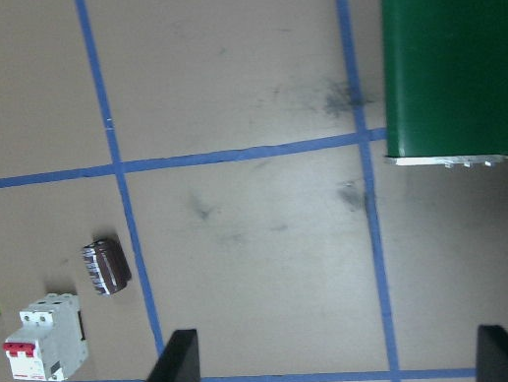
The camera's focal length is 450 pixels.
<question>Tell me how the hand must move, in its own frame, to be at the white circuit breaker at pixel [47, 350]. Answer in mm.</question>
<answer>In the end effector's own frame, reaching the white circuit breaker at pixel [47, 350] takes a move of 254 mm left, 140 mm down and 262 mm forward.</answer>
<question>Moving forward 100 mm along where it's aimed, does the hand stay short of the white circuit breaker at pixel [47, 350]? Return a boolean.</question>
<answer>True</answer>
